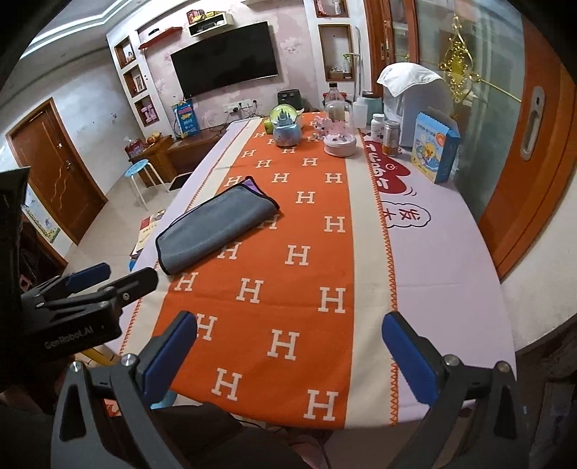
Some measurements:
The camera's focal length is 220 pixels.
Need depth of pixel (268,106) from the camera. Answer: 200.6 centimeters
For pixel (224,109) and pixel (318,348), which is farther from the camera? Answer: pixel (224,109)
Going by depth from the camera, is pixel (369,82) the nearer one relative to pixel (224,345)? (Y/N) Answer: N
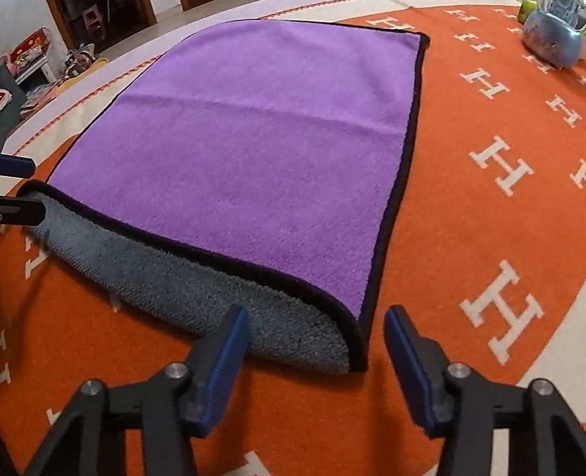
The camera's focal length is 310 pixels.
Need depth of pixel (316,252) from the camera. Answer: 16.0 centimeters
For pixel (453,96) and pixel (516,321), which is farther from the camera? Answer: pixel (453,96)
Going by depth from the camera, is pixel (386,186) the nearer one relative to pixel (481,335)? (Y/N) Answer: N
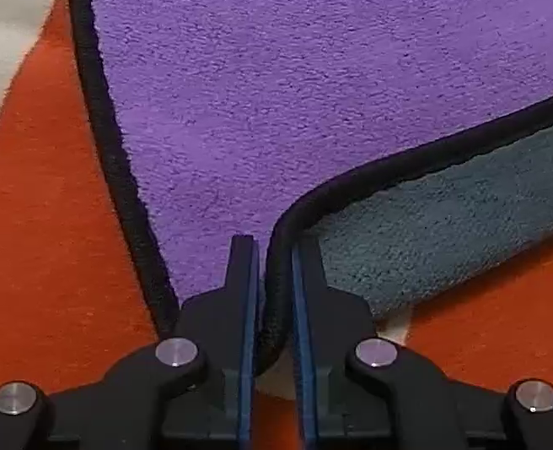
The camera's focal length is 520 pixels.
Need depth of pixel (551,329) from the camera. Answer: 15.2 centimeters
For pixel (304,311) and pixel (278,151), which is farther from the camera? Answer: pixel (278,151)
